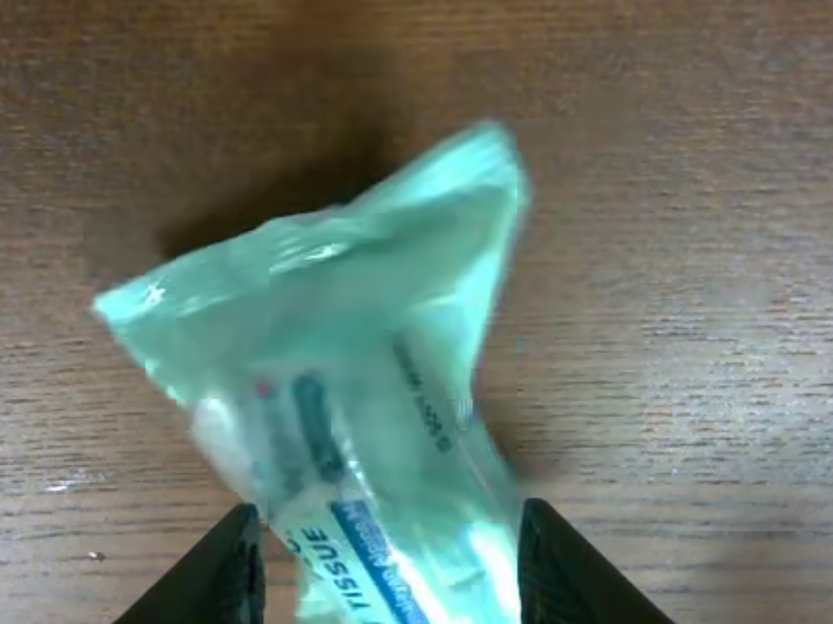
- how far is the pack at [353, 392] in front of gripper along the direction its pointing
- 0.4 inches in the pointing direction.
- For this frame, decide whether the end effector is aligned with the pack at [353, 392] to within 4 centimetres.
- Yes
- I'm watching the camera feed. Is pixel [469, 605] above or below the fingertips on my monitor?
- Pixel [469, 605] appears below the fingertips in the image.
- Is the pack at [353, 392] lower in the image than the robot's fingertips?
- No.
